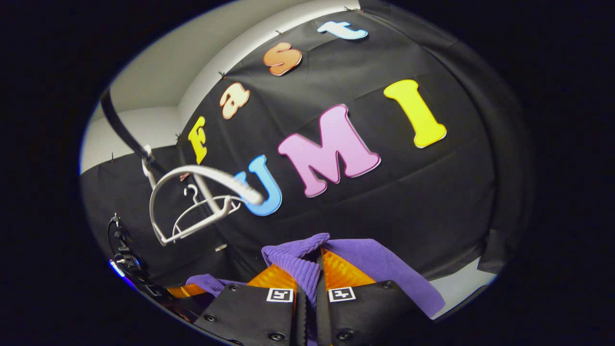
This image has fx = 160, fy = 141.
the surface at x=370, y=89 / the surface at x=220, y=234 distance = 130.6 cm
camera range gap the surface at x=215, y=120 over the surface at x=426, y=111 = 40.2 cm
range to the surface at x=382, y=196 = 49.4 cm
distance the surface at x=215, y=120 to the surface at x=426, y=111 = 107.2 cm
